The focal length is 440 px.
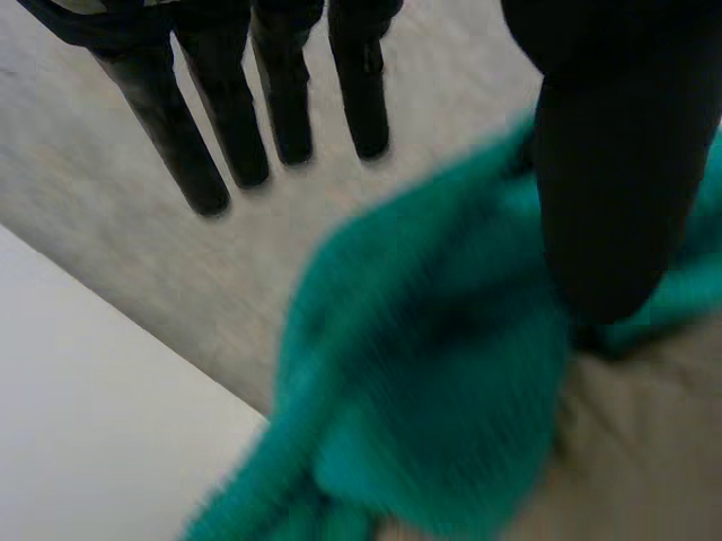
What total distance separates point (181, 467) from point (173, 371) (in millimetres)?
97

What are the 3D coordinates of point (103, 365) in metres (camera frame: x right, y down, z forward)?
(-0.252, 0.089, 0.428)

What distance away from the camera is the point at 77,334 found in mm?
428

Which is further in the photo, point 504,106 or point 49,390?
point 504,106

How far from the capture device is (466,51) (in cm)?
49.6

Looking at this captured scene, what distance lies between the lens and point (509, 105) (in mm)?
517

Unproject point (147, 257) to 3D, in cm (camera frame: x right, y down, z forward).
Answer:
(-23.3, -1.8, 47.9)

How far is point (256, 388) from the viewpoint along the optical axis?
20.82 inches

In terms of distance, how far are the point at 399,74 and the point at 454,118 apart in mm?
79

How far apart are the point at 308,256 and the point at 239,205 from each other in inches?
3.71

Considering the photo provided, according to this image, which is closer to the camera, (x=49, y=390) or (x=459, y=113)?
(x=49, y=390)

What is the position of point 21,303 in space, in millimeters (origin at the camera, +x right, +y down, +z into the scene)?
(-315, 27, 406)

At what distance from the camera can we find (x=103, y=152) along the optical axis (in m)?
0.451

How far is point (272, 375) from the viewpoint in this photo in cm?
52.9

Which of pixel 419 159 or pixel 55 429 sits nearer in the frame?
pixel 55 429

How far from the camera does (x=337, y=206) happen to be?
504 millimetres

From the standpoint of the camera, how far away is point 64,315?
428 mm

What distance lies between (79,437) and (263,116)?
37.1 centimetres

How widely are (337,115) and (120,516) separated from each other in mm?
471

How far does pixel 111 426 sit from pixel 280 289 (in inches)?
8.52

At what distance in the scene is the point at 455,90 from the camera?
0.502 meters
